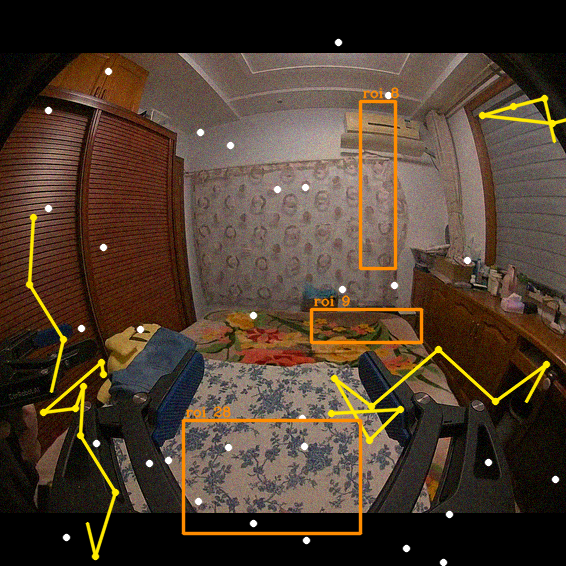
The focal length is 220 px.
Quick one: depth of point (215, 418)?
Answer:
0.39 m.
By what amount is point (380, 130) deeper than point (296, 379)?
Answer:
0.95 m.
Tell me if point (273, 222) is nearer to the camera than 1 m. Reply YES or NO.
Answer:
NO.
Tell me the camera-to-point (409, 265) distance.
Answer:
1.99 m.
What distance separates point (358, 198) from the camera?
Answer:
1.89 m.
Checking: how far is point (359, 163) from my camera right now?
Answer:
1.77 m.
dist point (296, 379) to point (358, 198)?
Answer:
1.94 m.
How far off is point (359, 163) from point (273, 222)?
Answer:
1.05 m.
